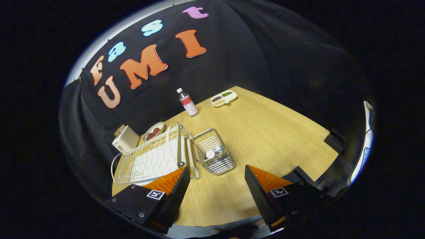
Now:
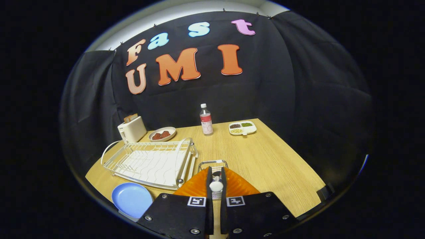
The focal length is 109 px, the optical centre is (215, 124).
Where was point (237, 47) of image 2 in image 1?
[194, 31]
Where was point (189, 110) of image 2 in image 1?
[170, 101]
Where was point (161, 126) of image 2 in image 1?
[150, 126]
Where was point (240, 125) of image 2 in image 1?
[221, 96]
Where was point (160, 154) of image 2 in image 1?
[159, 149]
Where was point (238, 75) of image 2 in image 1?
[203, 54]
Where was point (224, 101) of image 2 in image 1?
[198, 81]
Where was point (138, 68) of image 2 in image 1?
[106, 83]
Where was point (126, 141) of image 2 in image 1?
[125, 153]
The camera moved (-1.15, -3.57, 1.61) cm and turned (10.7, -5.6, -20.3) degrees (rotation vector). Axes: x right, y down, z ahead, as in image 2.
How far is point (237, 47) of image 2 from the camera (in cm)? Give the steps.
Same point in image 1: (194, 31)
Lens distortion: too large to triangulate
Depth by eye ≈ 56.0 cm
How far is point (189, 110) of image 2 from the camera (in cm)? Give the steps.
Same point in image 1: (170, 101)
Lens distortion: too large to triangulate
Depth by eye ≈ 77.7 cm
